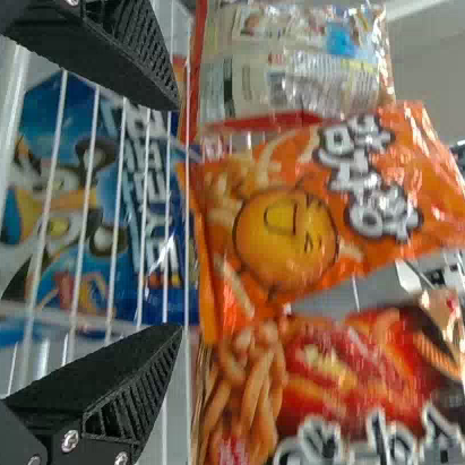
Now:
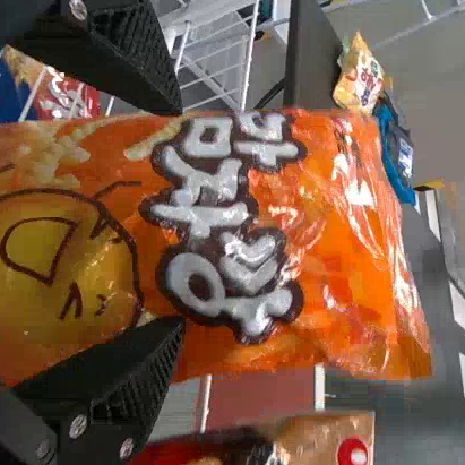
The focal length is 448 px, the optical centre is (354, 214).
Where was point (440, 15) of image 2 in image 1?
hidden
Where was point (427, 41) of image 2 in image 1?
hidden
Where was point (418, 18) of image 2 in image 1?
hidden
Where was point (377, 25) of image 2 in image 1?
hidden
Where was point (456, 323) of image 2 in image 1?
[402, 288]
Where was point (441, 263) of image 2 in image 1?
hidden
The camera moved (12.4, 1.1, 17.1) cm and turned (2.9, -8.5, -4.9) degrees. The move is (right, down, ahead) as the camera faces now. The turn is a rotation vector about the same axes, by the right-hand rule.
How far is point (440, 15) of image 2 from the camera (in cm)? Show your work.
Match in image 1: hidden, so can't triangulate
Estimated depth ≈ 169.5 cm
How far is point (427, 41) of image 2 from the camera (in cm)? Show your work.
Match in image 1: hidden, so can't triangulate
Estimated depth ≈ 174.7 cm
